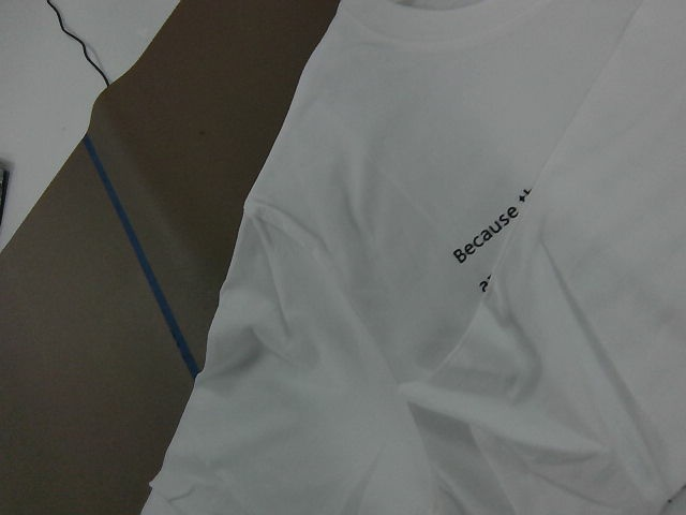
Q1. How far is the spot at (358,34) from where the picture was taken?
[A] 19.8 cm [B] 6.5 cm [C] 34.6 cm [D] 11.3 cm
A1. [C] 34.6 cm

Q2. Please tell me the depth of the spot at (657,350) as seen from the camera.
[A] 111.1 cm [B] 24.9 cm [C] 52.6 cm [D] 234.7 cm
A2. [B] 24.9 cm

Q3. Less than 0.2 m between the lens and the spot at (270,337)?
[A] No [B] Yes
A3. [A] No

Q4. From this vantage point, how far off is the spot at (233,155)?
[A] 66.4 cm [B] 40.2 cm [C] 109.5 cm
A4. [B] 40.2 cm

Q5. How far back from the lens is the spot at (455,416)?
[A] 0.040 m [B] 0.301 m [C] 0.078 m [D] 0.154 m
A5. [B] 0.301 m

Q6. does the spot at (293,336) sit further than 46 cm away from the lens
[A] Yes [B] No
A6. [B] No

